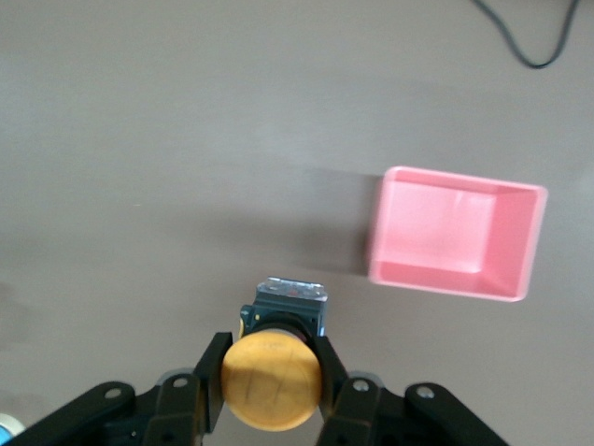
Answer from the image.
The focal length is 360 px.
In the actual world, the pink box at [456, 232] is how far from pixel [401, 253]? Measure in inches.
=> I'd say 2.6 in.
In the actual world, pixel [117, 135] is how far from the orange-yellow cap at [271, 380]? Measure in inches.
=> I'd say 13.8 in.
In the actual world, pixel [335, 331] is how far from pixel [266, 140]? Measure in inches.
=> I'd say 8.9 in.
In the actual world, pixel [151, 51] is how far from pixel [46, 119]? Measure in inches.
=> I'd say 5.3 in.
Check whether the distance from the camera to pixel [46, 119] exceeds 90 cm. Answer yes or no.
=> no
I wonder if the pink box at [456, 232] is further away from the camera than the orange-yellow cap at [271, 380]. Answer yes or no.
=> yes
